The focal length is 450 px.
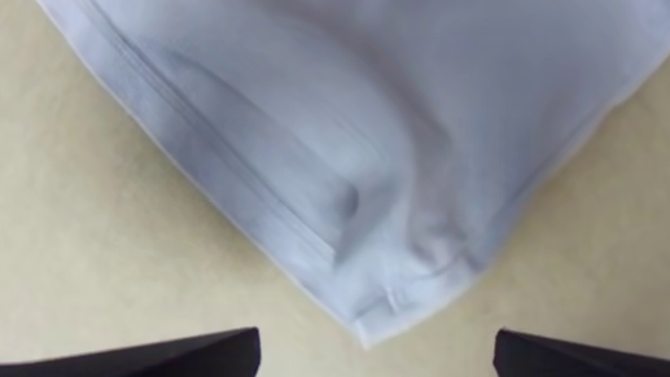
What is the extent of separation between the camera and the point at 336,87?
0.15 m

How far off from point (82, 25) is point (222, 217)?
0.10 meters

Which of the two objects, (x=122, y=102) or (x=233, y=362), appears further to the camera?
(x=122, y=102)

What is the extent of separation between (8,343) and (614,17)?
0.29 m

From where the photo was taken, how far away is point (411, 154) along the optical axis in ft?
0.47

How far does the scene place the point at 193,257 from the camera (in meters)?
0.14

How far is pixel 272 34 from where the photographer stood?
0.483ft

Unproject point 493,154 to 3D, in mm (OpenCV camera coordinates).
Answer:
(53, -12, 145)

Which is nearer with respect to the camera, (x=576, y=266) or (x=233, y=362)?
(x=233, y=362)

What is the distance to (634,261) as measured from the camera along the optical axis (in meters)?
0.14

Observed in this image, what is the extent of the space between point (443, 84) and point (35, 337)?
18.4 cm

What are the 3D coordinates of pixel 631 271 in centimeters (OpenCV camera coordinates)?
(11.3, 3.0, 14.2)

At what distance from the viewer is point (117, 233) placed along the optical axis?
14.6 centimetres

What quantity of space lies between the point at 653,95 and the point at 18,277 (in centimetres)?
26.7

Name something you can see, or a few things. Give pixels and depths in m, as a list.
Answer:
- shirt (394, 270): 0.144 m

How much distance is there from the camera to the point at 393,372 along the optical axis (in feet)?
0.47

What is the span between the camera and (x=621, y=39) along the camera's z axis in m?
0.15
